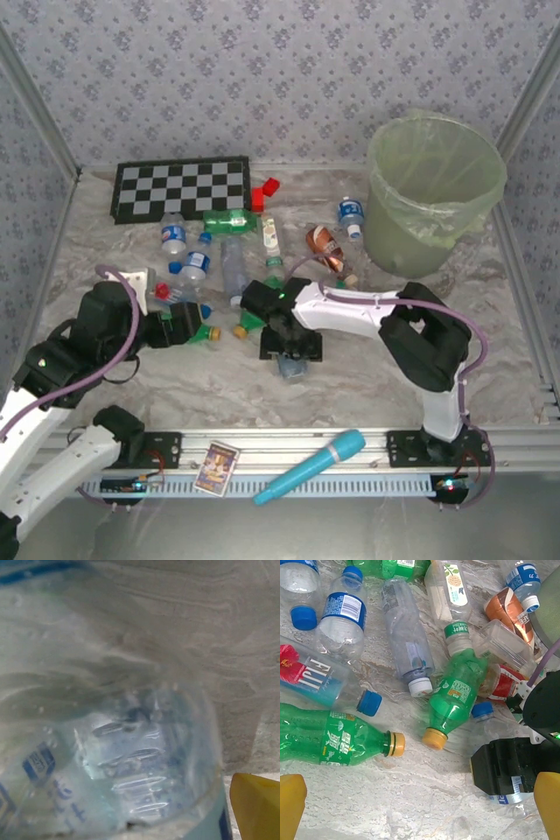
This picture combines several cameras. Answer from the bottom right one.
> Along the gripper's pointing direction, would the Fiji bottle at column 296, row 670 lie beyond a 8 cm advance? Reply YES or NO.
YES.
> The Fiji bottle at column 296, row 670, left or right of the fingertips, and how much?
Close to 5.3 in to the left.
